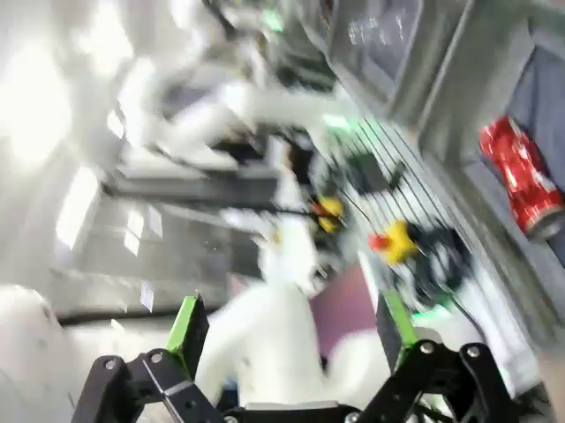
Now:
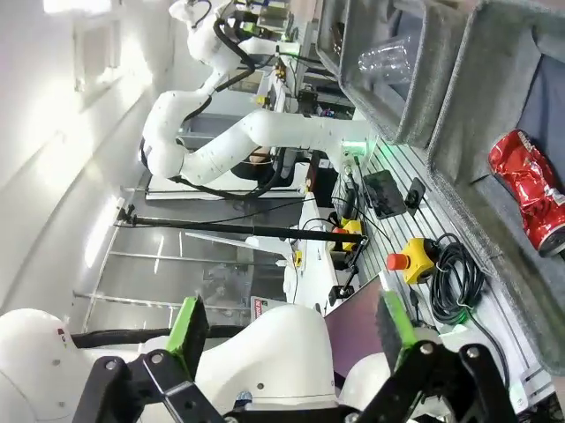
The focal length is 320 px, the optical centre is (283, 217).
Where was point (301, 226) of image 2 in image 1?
[280, 205]
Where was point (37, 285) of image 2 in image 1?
[14, 263]
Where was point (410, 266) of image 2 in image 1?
[393, 249]
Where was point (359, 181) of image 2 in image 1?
[341, 161]
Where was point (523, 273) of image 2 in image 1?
[509, 256]
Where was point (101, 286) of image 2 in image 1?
[77, 263]
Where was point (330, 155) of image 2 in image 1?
[312, 133]
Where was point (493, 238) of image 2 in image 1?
[481, 220]
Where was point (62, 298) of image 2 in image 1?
[38, 274]
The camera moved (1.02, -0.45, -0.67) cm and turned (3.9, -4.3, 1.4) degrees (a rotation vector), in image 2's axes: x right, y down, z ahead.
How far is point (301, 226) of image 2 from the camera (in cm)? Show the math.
Same point in image 1: (280, 205)
Lens distortion: small
Without the rotation = (280, 205) rotated by (-3.9, 4.3, -1.4) degrees = (304, 227)
Shift in x = 304 − 301 = 3 px, too small to triangulate
Depth ≈ 128.6 cm
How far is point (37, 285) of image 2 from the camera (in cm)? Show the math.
Same point in image 1: (14, 263)
Lens distortion: too large to triangulate
Depth ≈ 215.5 cm
